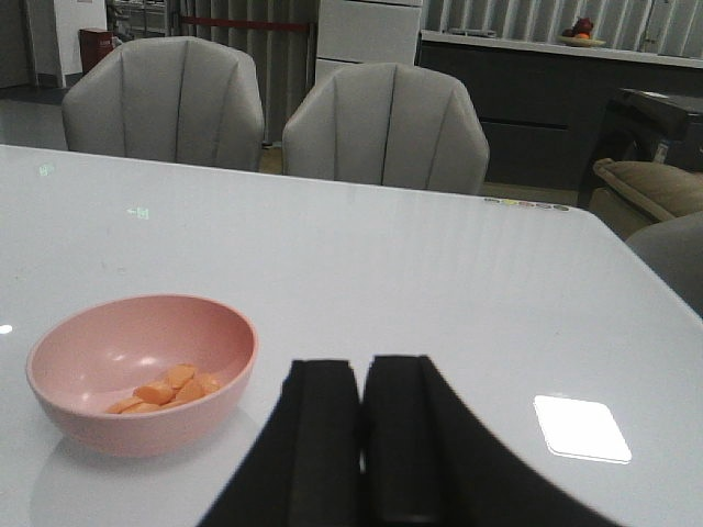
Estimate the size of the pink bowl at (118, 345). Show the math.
Physical size ≈ 12.3 cm
Opposite edges: (28, 376), (248, 376)
Apparent size = 248 - 28 = 220 px
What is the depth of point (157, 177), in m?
0.833
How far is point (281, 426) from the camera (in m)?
0.092
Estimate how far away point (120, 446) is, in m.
0.298
